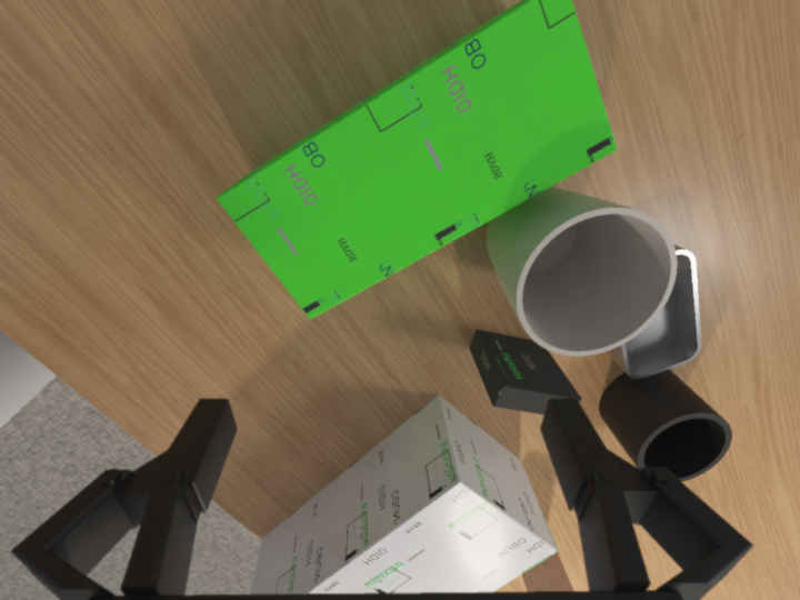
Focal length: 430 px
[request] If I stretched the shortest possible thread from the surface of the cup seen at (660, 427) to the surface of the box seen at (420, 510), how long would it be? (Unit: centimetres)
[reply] 8.3
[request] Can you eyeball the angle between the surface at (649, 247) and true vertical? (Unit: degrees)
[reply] 4
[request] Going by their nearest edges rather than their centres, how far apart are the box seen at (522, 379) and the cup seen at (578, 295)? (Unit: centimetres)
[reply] 4.2
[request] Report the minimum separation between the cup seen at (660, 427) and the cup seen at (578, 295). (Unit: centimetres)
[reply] 11.9
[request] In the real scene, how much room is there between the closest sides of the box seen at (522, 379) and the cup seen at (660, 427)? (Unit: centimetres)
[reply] 7.7
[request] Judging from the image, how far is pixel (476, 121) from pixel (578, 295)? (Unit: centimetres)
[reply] 14.1
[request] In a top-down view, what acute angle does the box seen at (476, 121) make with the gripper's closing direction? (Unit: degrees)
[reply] 30
